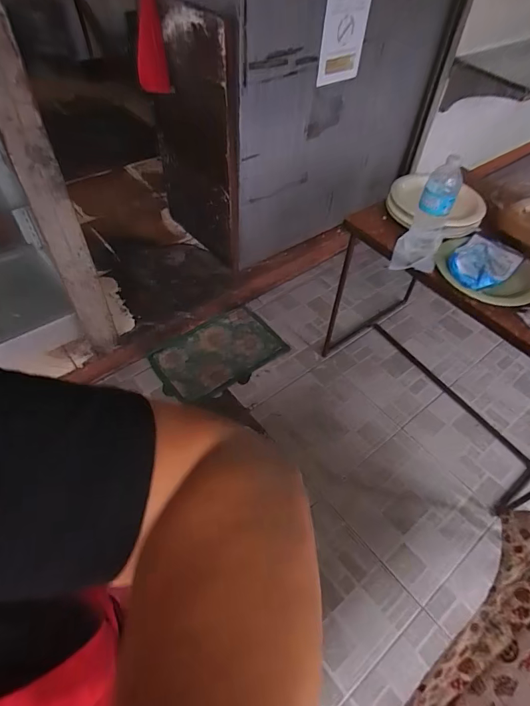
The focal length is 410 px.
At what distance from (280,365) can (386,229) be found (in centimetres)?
68.0

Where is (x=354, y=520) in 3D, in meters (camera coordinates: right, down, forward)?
(0.273, 0.515, 1.241)

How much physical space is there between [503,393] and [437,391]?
0.849 feet

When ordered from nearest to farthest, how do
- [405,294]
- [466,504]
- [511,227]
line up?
1. [511,227]
2. [466,504]
3. [405,294]

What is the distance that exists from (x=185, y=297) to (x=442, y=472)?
118.3 centimetres

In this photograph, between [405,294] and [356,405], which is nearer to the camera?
[356,405]

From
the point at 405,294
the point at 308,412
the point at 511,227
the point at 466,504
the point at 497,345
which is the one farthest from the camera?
the point at 405,294

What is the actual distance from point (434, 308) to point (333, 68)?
100.3 cm

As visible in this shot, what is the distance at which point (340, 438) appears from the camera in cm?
141.7

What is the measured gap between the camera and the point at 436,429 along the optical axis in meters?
1.447

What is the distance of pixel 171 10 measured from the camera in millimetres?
1226

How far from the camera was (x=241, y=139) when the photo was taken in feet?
4.443

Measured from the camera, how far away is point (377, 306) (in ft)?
5.920

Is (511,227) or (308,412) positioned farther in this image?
(308,412)

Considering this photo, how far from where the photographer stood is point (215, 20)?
44.89 inches

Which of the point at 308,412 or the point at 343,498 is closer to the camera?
the point at 343,498

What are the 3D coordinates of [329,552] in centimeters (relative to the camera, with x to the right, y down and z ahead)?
(19.1, 59.1, 119.9)

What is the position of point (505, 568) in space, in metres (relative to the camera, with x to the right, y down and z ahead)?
(0.608, 0.544, 1.015)

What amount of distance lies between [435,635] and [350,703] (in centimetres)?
28.0

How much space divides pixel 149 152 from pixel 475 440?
7.528 feet

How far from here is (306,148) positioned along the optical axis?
1569 mm

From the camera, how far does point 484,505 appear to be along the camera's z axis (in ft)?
4.194

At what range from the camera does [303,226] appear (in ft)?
5.952
